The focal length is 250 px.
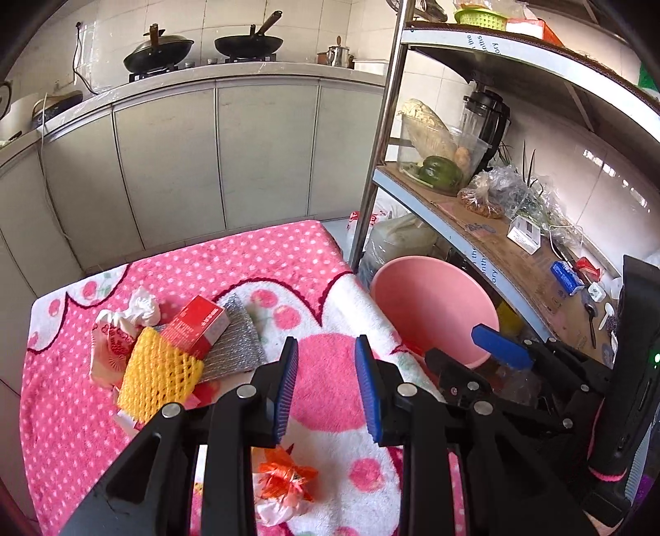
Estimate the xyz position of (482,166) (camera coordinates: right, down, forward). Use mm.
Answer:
(402, -296, 524)

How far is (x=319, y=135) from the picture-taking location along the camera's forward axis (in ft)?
3.09

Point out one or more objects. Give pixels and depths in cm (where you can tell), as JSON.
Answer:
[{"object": "orange-white wrapper", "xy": [285, 483], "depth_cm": 13.4}, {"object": "metal shelf rack", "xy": [375, 157], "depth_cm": 60.0}, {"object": "red box", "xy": [198, 326], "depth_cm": 21.9}, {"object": "pink dotted tablecloth", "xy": [264, 256], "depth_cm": 33.9}, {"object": "yellow foam net", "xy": [159, 371]}]

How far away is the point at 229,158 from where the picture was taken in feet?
2.80

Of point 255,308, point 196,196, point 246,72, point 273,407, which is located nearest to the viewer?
point 273,407

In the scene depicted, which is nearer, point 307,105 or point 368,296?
point 368,296

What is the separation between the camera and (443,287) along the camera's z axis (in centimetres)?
45.4

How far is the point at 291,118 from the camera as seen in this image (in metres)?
0.84

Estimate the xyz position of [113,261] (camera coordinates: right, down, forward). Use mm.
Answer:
(-979, -88, 853)

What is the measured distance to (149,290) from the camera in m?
0.27

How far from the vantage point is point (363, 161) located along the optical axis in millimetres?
1123

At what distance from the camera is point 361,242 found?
30.69 inches

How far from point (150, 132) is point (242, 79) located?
0.38 m

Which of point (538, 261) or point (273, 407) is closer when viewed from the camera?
point (273, 407)

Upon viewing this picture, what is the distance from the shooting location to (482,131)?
492mm

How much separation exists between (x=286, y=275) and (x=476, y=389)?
25.9 centimetres

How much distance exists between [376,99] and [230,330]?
3.676 feet

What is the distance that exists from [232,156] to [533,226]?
1004 mm
